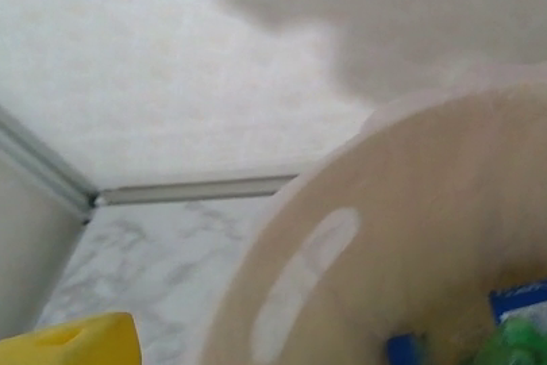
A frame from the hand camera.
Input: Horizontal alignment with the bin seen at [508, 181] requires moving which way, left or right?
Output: right
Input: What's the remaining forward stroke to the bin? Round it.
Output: About 0.19 m along the axis.
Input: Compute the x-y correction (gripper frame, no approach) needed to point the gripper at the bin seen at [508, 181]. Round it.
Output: Move the gripper 0.09 m right and 0.07 m down.
